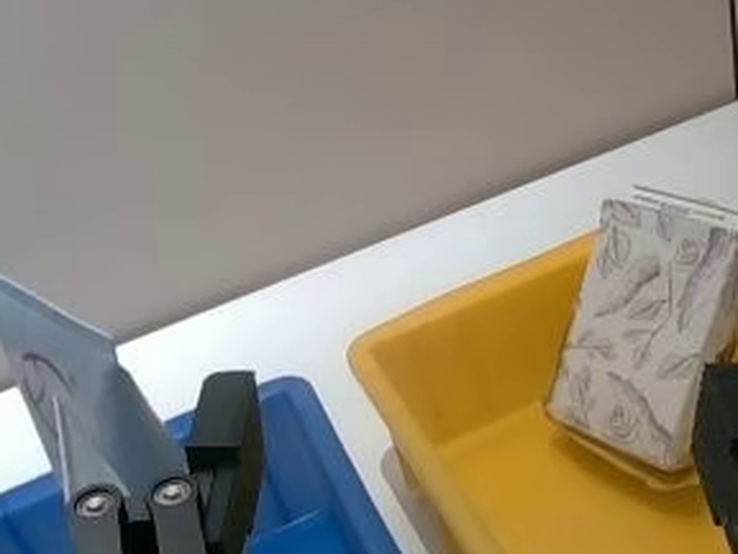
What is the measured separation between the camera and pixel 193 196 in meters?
0.578

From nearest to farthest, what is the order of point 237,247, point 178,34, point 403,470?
1. point 403,470
2. point 178,34
3. point 237,247

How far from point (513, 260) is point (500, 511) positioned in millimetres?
222

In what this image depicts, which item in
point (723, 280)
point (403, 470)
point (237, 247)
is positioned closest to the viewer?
point (723, 280)

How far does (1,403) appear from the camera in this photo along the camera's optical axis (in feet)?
1.910

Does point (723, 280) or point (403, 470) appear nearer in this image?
point (723, 280)

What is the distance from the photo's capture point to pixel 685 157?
65.5 cm

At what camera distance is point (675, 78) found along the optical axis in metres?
0.680

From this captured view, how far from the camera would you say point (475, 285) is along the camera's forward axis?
1.446 ft

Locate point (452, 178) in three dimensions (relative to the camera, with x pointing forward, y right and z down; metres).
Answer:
(0.644, 0.054, -0.063)

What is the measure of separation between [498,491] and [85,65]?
0.980ft

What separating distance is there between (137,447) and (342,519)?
11.8 centimetres

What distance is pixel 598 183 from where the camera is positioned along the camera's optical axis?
656 millimetres

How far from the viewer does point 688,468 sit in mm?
393

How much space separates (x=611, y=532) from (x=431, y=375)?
10.0 cm

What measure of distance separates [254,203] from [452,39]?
15.3 cm

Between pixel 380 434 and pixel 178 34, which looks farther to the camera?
pixel 178 34

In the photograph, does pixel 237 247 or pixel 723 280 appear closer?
pixel 723 280

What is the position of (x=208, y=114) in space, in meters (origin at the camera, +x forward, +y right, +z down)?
(0.562, -0.087, -0.089)

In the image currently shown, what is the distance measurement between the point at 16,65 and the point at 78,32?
0.034 metres

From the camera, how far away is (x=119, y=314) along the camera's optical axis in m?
0.590

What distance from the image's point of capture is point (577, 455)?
1.419 ft

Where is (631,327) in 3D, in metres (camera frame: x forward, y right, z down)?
(0.386, 0.102, 0.019)
